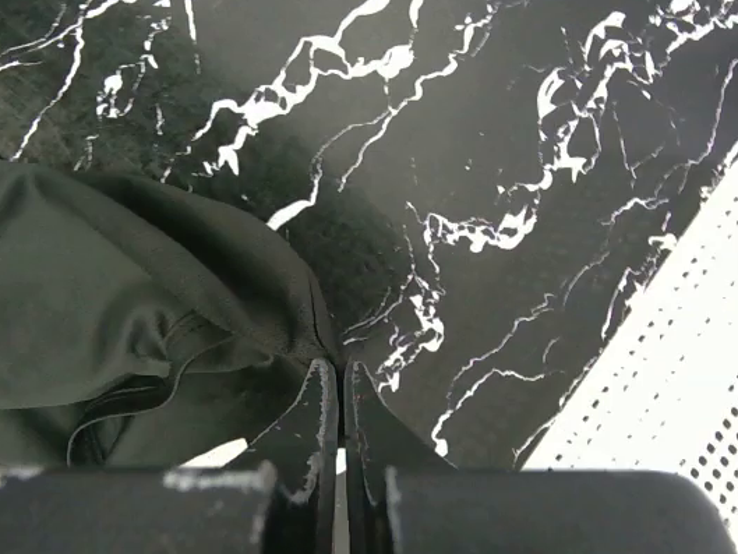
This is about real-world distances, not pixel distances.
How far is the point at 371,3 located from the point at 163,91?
108 millimetres

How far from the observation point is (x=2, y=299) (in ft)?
0.644

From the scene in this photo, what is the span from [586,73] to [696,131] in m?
0.084

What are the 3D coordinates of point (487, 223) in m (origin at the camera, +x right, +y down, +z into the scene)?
(0.063, -0.028, 0.294)

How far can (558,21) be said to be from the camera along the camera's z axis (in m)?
0.301

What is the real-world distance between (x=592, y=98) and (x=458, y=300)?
5.38 inches

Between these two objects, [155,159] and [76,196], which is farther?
[155,159]

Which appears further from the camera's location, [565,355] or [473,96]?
[565,355]

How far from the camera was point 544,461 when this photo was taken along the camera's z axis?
312mm

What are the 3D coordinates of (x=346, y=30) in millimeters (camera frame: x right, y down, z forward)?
(-11, -118, 266)

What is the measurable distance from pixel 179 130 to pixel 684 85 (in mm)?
286

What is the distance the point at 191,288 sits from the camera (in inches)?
7.47

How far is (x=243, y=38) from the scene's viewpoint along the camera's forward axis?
0.251 m

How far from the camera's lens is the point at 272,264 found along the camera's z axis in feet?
0.633

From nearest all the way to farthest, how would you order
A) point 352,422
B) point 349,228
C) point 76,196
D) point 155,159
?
point 352,422 → point 76,196 → point 155,159 → point 349,228

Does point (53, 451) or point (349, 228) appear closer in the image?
point (53, 451)

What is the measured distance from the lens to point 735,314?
0.350m

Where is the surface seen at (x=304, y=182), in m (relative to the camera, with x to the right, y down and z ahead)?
(-0.031, -0.045, 0.263)

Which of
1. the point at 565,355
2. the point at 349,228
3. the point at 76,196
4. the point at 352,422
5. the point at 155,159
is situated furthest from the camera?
the point at 565,355

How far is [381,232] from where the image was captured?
0.276 m

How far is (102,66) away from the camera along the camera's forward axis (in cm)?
23.3

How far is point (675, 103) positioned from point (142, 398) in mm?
328

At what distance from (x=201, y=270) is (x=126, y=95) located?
3.95 inches
